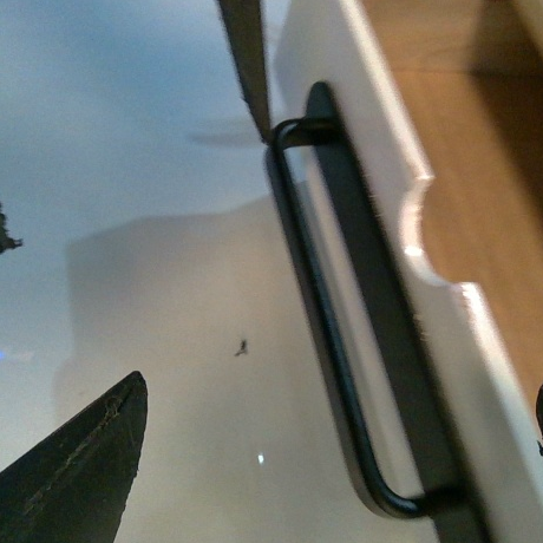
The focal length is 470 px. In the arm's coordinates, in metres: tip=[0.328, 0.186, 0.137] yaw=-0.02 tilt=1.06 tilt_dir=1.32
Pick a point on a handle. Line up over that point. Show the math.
Handle: pixel (331, 340)
Going straight down, the gripper lands at: (170, 483)
Gap right in the picture ≈ 0.024 m
Gap up in the picture ≈ 0.034 m
Picture right, in the arm's axes = (cos(yaw), sin(yaw)) = (cos(-0.02), sin(-0.02)) = (1.000, -0.020)
Picture up, in the arm's axes = (-sin(yaw), cos(yaw)) = (0.020, 1.000)
Move = gap right × picture right + gap up × picture up = 0.024 × (1.000, -0.020) + 0.034 × (0.020, 1.000) = (0.025, 0.034) m
Target = tip + move = (0.328, 0.186) + (0.025, 0.034) = (0.353, 0.220) m
Distance to move = √(0.025² + 0.034²) = 0.042 m
Lined up before moving (within 0.02 m)? 0.042 ≥ 0.02, so no
